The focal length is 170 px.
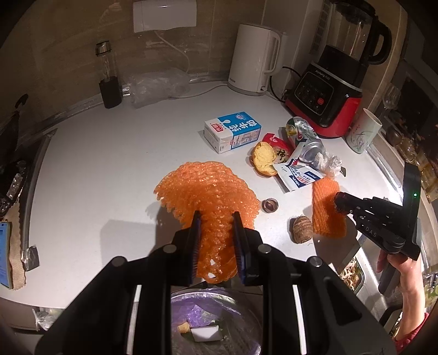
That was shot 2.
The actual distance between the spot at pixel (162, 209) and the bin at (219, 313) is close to 18 centimeters.
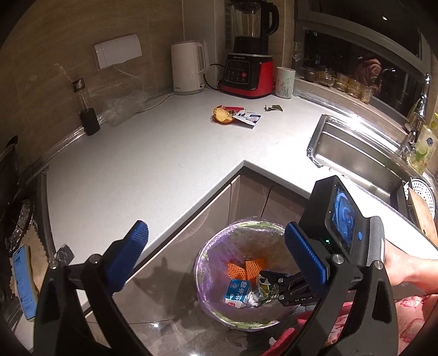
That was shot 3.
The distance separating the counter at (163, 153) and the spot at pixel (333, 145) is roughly 67 centimeters.
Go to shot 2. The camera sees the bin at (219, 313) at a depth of 17 centimeters.
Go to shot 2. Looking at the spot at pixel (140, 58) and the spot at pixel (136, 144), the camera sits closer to the spot at pixel (136, 144).
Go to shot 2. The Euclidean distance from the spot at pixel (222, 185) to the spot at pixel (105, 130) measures 39 centimeters.
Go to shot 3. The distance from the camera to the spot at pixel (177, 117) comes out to 51 centimeters.
